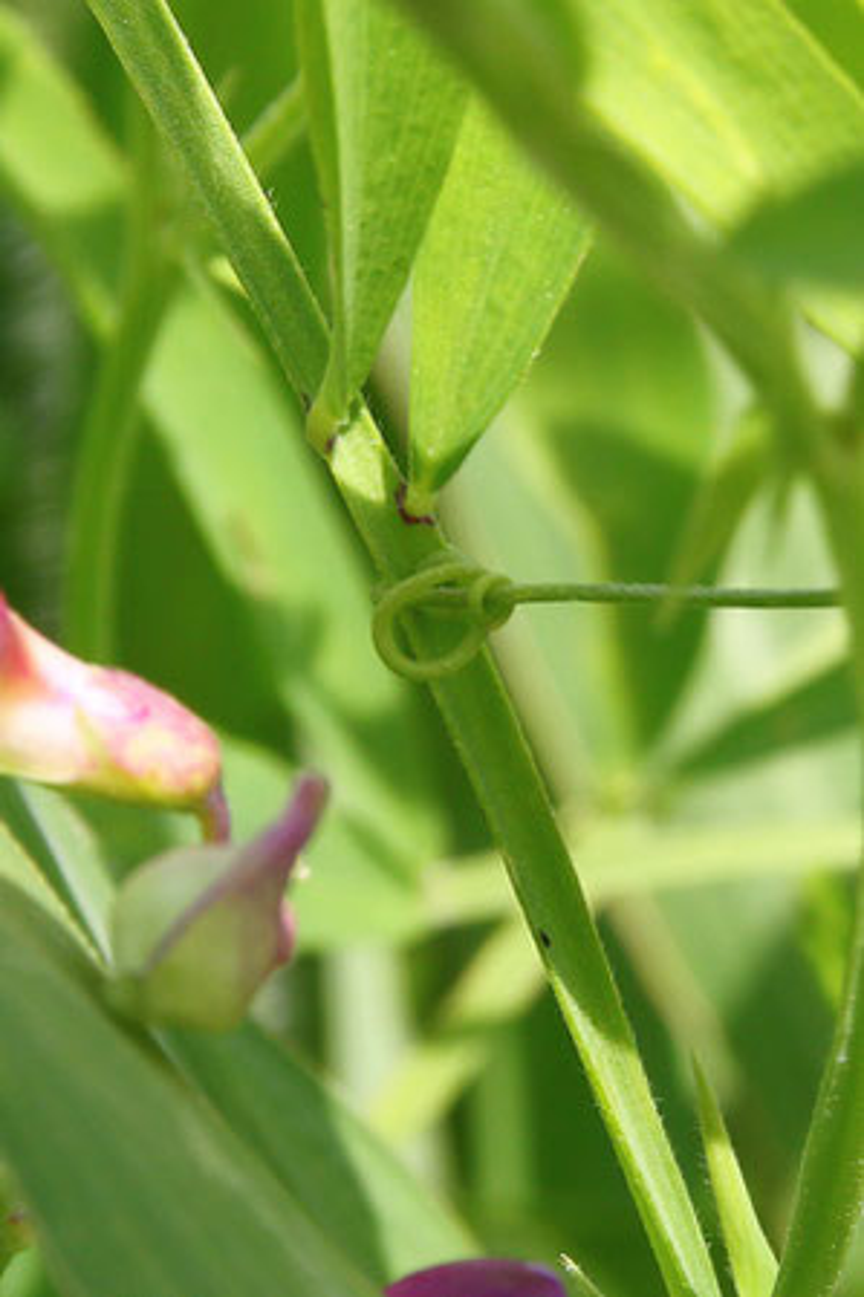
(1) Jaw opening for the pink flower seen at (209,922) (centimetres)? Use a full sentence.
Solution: The true width of the pink flower seen at (209,922) is 0.8 centimetres.
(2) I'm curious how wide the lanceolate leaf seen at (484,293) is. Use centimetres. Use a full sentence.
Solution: The real width of the lanceolate leaf seen at (484,293) is roughly 0.7 centimetres.
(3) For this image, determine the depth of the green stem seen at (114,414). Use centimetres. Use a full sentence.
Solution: The camera sees the green stem seen at (114,414) at a depth of 23.7 centimetres.
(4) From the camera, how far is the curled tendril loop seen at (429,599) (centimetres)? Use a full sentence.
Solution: From the viewpoint of this photo, the curled tendril loop seen at (429,599) is 17.1 centimetres away.
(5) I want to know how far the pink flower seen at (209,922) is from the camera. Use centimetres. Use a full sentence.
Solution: The camera is separated from the pink flower seen at (209,922) by 15.8 centimetres.
